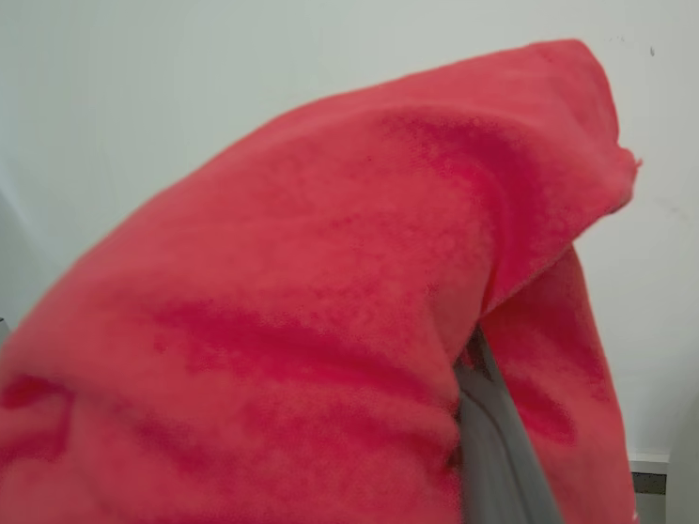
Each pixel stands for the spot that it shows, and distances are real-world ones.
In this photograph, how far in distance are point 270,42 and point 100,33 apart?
268 millimetres

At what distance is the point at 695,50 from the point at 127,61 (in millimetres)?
695

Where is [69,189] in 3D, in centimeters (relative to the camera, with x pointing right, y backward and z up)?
(-45.8, -84.6, 11.9)

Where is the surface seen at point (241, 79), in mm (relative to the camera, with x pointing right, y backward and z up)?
(-133, -617, 230)

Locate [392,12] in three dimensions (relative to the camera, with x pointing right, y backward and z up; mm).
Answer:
(46, -500, 269)

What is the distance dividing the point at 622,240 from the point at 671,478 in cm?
25.9

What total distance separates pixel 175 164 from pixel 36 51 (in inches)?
10.54

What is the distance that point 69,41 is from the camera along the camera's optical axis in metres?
0.719

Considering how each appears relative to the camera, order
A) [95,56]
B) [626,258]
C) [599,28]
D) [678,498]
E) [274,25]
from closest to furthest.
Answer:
[678,498] → [599,28] → [626,258] → [274,25] → [95,56]

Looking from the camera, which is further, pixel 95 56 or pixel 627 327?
pixel 95 56

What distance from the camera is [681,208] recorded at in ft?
1.424

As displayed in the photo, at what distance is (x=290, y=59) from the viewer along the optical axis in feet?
1.890

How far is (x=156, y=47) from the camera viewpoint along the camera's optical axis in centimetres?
65.5

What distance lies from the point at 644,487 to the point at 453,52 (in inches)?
25.33

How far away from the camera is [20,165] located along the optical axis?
0.879m

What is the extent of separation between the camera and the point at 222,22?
0.597 m

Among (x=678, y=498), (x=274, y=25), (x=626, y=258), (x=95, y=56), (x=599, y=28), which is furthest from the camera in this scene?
(x=95, y=56)

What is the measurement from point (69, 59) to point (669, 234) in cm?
83.6

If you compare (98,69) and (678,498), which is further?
(98,69)

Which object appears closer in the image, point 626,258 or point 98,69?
point 626,258

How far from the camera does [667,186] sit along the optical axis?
43.3cm

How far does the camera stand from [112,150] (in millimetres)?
766

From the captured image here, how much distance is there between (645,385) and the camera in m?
0.527
